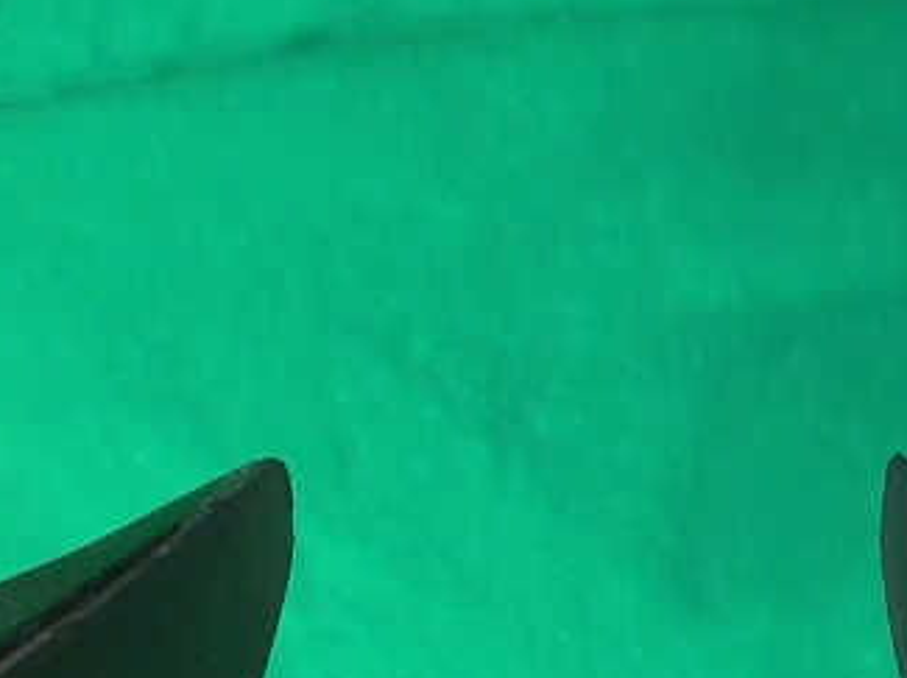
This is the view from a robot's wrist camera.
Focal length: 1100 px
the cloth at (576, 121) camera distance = 20.8 cm
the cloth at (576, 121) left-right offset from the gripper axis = left: 0.4 cm
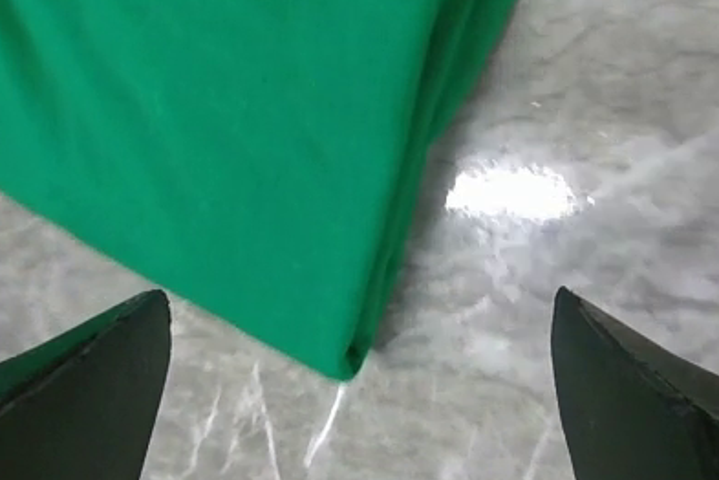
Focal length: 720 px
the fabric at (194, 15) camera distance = 22.1 cm
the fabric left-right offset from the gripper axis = left: 5.3 cm
